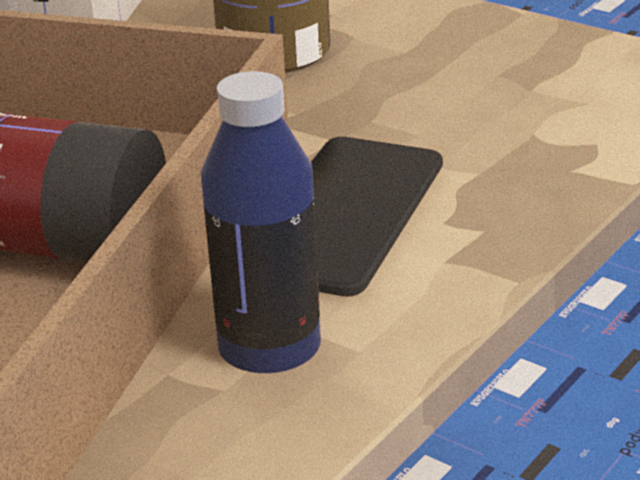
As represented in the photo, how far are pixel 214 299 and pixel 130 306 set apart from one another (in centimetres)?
4.1

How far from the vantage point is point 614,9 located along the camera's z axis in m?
2.574

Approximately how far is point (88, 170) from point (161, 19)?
365 millimetres

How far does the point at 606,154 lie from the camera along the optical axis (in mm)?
867

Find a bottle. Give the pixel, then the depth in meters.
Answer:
(260, 231), 0.651 meters

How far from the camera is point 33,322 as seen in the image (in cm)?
73.6

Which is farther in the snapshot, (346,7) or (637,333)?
(637,333)

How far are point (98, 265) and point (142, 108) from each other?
0.908 feet

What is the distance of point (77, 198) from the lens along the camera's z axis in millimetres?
733

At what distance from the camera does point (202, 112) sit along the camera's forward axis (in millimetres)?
894

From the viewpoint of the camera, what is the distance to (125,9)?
3.503ft

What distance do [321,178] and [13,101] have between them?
23.2 cm

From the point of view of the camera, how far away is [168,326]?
2.405ft

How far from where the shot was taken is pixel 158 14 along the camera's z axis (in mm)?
1081

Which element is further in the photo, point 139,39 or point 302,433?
point 139,39

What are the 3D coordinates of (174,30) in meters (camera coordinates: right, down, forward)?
(-0.090, -0.130, 0.869)

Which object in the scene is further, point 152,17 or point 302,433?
point 152,17

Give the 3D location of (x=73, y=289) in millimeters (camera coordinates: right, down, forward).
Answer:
(-111, 22, 631)
